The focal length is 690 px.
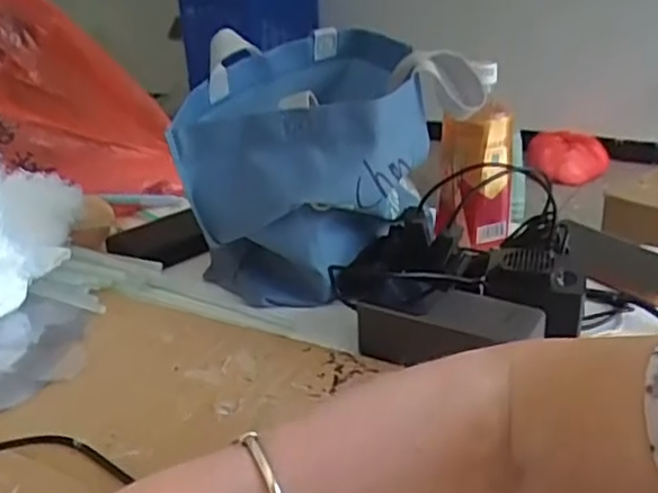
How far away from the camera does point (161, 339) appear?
571 mm

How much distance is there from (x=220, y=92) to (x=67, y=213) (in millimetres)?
209

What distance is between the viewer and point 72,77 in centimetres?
98.2

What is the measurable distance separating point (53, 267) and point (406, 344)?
347mm

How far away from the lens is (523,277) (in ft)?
1.750

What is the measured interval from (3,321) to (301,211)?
27.5 centimetres

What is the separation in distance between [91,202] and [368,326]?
38.0 cm

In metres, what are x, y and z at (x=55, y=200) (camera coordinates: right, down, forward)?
(-0.272, -0.045, 0.678)

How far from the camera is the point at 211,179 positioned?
0.548 m

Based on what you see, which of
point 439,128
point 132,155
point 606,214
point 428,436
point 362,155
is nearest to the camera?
point 428,436

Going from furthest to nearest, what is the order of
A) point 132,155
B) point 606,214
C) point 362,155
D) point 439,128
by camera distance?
point 606,214 > point 132,155 > point 439,128 > point 362,155

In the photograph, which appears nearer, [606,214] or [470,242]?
[470,242]

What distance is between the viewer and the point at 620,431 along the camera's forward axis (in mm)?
300

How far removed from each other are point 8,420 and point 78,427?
0.057 metres

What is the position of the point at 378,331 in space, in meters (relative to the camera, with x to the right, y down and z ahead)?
(0.037, 0.064, 0.516)

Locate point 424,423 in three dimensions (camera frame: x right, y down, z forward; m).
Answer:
(0.041, 0.076, 0.297)

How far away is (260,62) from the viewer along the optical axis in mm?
640

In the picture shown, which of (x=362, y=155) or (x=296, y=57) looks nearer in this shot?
(x=362, y=155)

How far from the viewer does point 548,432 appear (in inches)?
12.04

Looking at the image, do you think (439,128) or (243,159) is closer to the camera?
(243,159)

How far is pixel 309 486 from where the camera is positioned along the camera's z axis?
0.291 meters

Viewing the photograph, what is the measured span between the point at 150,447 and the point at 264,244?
209 mm

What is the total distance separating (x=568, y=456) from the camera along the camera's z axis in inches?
11.96
